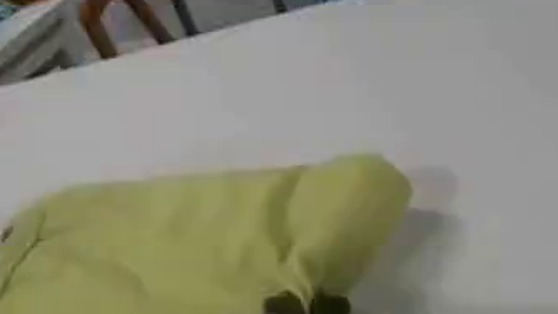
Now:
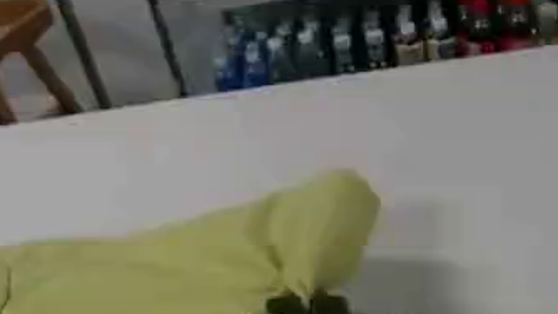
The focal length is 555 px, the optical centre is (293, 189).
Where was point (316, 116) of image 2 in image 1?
[477, 1]
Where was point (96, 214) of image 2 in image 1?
[259, 117]
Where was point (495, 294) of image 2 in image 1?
out of view
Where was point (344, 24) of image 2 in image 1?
out of view
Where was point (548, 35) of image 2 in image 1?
out of view
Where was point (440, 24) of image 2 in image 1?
out of view
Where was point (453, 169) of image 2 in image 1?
out of view
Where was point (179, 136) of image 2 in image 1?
[326, 38]
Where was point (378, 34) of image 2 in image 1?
out of view
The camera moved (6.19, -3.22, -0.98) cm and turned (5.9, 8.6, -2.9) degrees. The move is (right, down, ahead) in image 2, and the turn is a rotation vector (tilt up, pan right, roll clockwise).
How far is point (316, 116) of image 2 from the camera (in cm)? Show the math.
Same point in image 1: (477, 1)
Lens distortion: small
Corrected for the turn = (477, 1) rotated by (-5.9, -8.6, 2.9) degrees = (392, 75)
Parallax in x = 392 − 316 = 76 px
Pixels from centre = 392 − 293 = 99 px
Depth = (focal length × move right − pixels from centre × move ahead) ÷ parallax = (555 × 6.19 − 99 × (-0.98)) ÷ 76 = (3435.45 − (-97.02)) ÷ 76 = 3532.47 ÷ 76 = 46.5 cm
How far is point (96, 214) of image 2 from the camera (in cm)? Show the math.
Same point in image 1: (259, 117)
Lens distortion: small
Corrected for the turn = (259, 117) rotated by (-5.9, -8.6, 2.9) degrees = (177, 170)
Parallax in x = 177 − 96 = 81 px
Pixels from centre = 177 − 293 = -116 px
Depth = (focal length × move right − pixels from centre × move ahead) ÷ parallax = (555 × 6.19 − (-116) × (-0.98)) ÷ 81 = (3435.45 − 113.68) ÷ 81 = 3321.77 ÷ 81 = 41.0 cm
